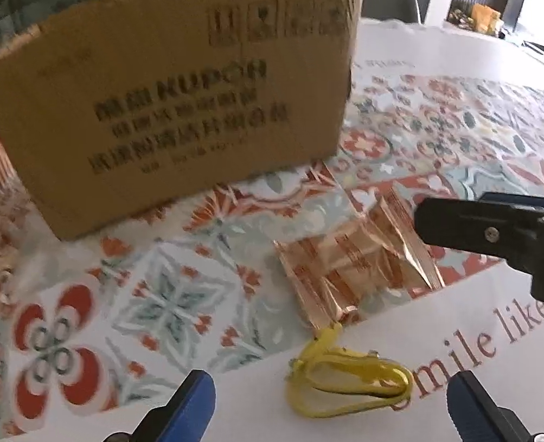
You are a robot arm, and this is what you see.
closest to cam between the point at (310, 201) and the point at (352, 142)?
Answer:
point at (310, 201)
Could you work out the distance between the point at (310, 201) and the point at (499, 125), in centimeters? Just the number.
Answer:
28.7
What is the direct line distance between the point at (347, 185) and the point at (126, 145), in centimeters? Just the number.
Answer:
16.2
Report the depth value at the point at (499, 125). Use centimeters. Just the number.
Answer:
33.4
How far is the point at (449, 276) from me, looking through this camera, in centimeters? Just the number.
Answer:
19.5
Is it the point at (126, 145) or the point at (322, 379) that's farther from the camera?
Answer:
point at (126, 145)
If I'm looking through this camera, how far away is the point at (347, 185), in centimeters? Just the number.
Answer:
25.1
